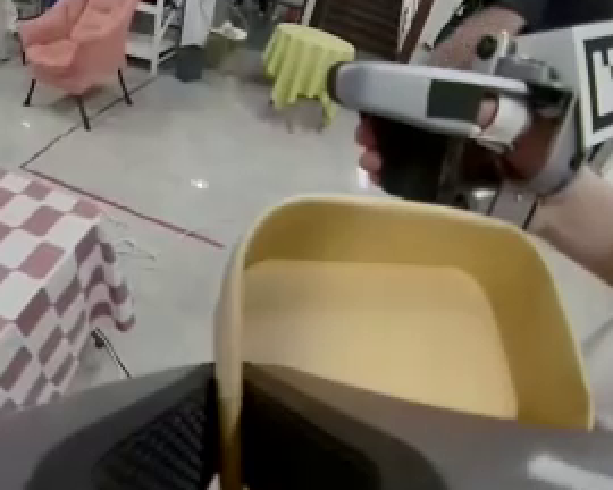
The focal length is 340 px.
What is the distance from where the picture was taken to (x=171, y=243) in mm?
1482

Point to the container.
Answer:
[400, 334]

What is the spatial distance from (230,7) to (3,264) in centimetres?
328.1

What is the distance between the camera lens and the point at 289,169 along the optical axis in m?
2.24

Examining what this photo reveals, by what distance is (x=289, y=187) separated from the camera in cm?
211.1

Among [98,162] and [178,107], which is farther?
[178,107]

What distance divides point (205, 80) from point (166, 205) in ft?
5.92

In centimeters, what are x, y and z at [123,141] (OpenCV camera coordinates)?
(-111.6, -63.9, 184.3)

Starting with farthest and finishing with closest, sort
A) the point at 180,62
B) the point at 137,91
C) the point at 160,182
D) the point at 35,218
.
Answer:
the point at 180,62 → the point at 137,91 → the point at 160,182 → the point at 35,218

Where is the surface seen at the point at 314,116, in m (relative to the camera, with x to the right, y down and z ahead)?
(0.102, -1.142, 2.972)

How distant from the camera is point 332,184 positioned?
2.29m

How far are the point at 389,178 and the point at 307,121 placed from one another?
2832mm

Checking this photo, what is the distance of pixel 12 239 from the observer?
50.2 cm

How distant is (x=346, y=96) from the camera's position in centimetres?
16.3

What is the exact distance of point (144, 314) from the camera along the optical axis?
1211 mm

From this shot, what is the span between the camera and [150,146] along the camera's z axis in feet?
6.25

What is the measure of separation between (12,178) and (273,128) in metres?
2.17

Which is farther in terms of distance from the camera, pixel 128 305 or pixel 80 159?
pixel 80 159
